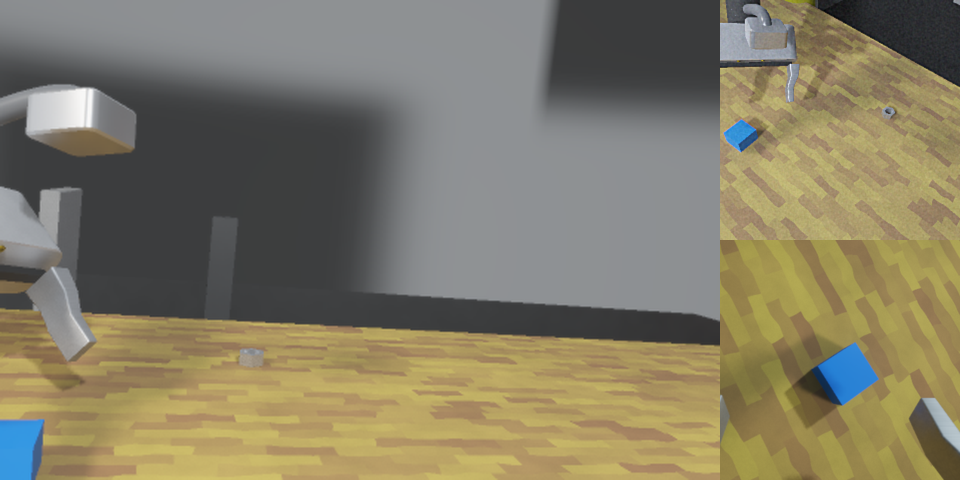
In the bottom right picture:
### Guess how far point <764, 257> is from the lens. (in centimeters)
About 16.2 centimeters from the camera.

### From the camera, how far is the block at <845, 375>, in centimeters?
Around 14.9 centimeters.

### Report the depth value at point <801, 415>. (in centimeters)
15.5 centimeters, roughly.

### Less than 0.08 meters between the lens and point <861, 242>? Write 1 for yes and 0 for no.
0

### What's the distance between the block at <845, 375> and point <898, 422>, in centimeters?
The distance is about 7.1 centimeters.

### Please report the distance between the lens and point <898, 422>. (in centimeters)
Depth: 18.4 centimeters.

